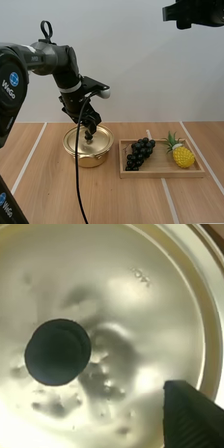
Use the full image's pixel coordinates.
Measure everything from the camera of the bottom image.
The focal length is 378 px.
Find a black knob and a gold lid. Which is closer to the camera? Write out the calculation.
Black knob: at (59, 353), depth ≈ 15.0 cm
Gold lid: at (74, 263), depth ≈ 17.8 cm
Comparison: 15.0 < 17.8
Answer: black knob
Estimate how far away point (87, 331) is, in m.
0.174
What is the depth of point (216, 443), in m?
0.078
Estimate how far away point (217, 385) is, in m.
0.175
